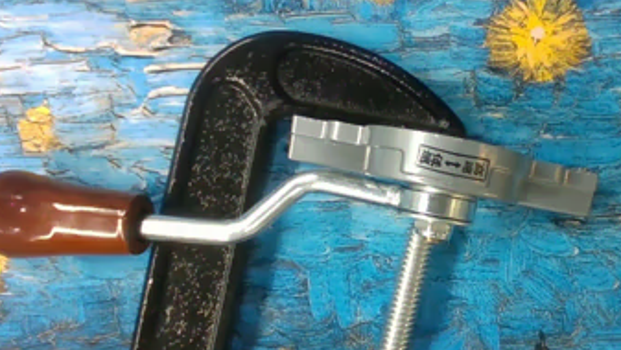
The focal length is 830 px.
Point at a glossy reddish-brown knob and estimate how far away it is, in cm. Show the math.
Location: (41, 216)
Opposite edges: (61, 183), (61, 255)
Span in pixels = 255 - 183 = 72 px
Real span ≈ 3.3 cm
Distance from the camera = focal length * real span / span in pixels = 830 * 3.3 / 72 = 38.0 cm
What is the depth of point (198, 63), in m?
0.420
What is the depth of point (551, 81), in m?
0.422
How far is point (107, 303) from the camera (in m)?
0.419
